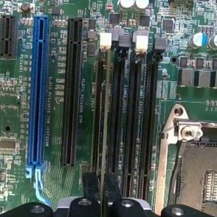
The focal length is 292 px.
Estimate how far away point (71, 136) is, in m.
0.179
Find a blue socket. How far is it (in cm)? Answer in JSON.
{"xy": [36, 91], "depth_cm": 17.4}
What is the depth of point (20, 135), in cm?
18.4
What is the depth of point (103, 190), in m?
0.138
